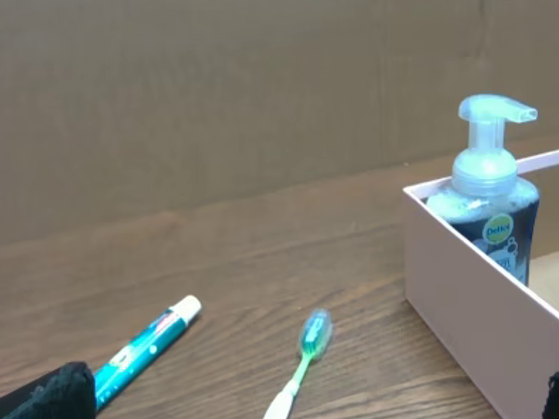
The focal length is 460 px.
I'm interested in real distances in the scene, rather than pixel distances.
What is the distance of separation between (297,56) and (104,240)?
1.044 feet

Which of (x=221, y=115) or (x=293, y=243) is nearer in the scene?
(x=293, y=243)

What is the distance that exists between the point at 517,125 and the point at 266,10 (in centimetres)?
39.1

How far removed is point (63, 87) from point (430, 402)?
491 mm

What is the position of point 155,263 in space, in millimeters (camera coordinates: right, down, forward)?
(-129, 57, 500)

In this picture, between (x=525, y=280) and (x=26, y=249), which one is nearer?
(x=525, y=280)

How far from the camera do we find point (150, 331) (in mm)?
365

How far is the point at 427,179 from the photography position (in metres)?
0.580

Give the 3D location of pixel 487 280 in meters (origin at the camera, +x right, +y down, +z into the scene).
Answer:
(0.115, 0.039, 0.244)

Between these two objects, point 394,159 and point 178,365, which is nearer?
point 178,365

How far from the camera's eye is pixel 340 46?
0.559 meters

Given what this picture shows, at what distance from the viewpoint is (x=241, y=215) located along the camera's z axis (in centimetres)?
56.9

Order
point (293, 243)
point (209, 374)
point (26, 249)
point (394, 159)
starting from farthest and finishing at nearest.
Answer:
1. point (394, 159)
2. point (26, 249)
3. point (293, 243)
4. point (209, 374)

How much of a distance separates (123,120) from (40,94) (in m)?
0.087

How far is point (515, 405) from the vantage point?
0.245m

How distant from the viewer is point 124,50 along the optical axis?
529mm

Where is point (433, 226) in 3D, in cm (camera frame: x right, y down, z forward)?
(10.2, 1.1, 29.7)

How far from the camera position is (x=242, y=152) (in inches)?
23.57

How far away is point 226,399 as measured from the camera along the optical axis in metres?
0.317

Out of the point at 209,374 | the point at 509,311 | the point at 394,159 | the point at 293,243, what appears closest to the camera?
the point at 509,311

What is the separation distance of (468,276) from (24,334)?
37.8 cm

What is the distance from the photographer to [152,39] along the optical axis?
1.730 ft

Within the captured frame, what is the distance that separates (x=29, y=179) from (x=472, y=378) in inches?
20.83
